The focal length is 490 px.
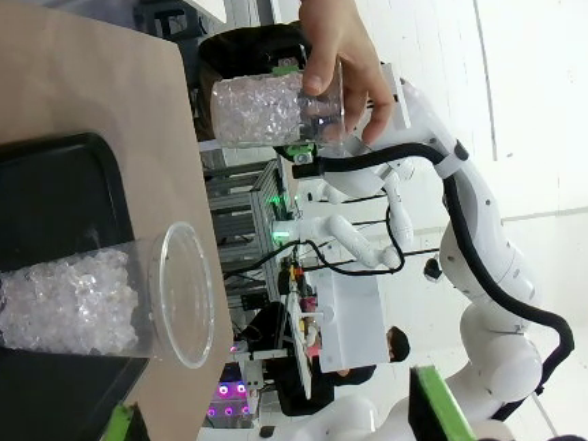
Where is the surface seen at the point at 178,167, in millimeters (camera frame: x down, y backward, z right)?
(-89, -783, -188)

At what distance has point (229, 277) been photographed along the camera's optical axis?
104.88 inches

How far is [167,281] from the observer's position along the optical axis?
314 mm

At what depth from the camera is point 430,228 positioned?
13.740 ft

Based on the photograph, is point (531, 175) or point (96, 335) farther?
point (531, 175)

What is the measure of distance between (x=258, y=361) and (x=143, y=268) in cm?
275.1

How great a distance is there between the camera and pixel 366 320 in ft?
8.571

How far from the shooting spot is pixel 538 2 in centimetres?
358.9

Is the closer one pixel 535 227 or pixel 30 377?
pixel 30 377

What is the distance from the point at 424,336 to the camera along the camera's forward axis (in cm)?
433.5

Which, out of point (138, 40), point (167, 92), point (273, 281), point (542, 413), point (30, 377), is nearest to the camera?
point (30, 377)

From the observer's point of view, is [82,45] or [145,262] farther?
[82,45]

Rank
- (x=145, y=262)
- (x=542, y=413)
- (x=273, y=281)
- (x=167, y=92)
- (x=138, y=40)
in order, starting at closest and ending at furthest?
(x=145, y=262), (x=138, y=40), (x=167, y=92), (x=273, y=281), (x=542, y=413)

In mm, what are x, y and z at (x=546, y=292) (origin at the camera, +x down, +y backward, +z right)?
(631, -4151, 2366)

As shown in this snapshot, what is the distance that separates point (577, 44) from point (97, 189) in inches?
173.41

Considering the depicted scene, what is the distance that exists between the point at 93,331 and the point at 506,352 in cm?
65.4

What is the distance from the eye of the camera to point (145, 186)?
631 millimetres

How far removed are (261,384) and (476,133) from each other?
8.750ft

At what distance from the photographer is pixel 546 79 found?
373.9 cm

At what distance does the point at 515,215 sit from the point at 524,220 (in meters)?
0.108

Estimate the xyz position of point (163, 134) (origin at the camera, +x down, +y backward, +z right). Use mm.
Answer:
(-132, -718, -196)

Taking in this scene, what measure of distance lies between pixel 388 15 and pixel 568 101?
171.9cm

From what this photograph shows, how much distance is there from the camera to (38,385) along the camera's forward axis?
0.345 m
